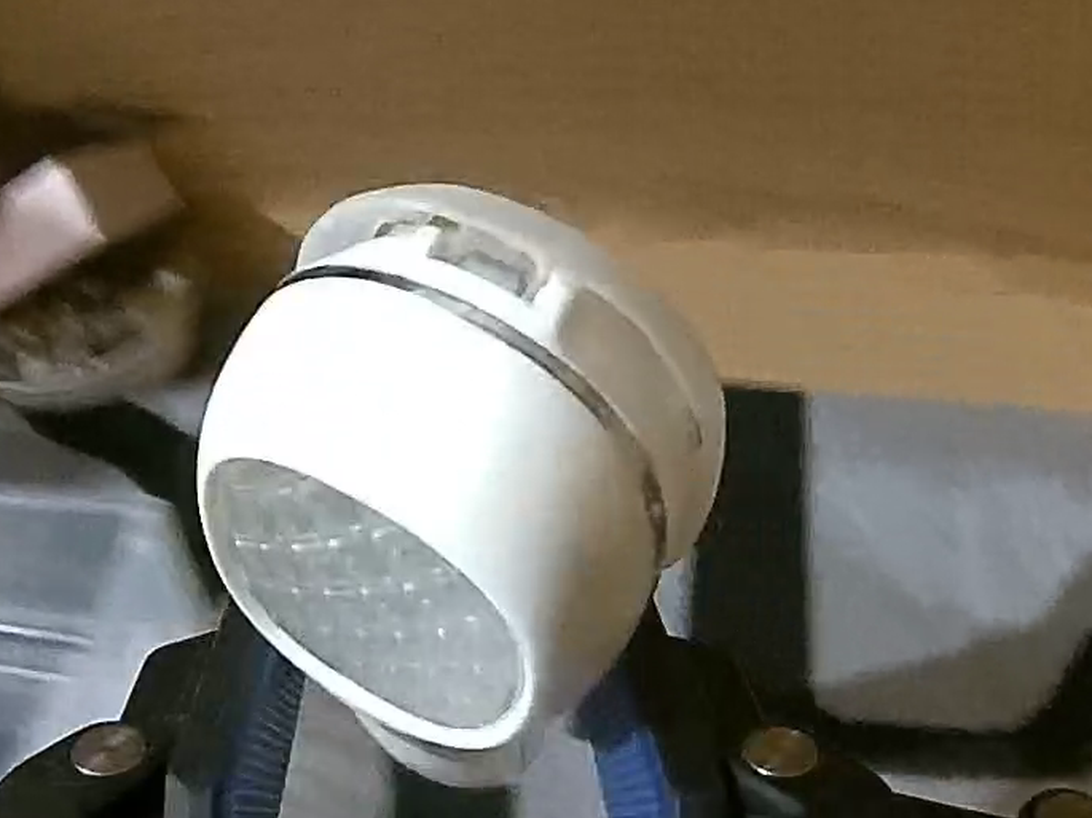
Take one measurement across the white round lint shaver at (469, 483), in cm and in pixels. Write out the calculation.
True size ≈ 4.3 cm
Opposite edges: (244, 331), (646, 604)
Size in the image = √((646 - 244)² + (604 - 331)²) = 486 px
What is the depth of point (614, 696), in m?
0.089
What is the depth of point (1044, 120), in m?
0.315
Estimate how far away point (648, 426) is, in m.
0.081
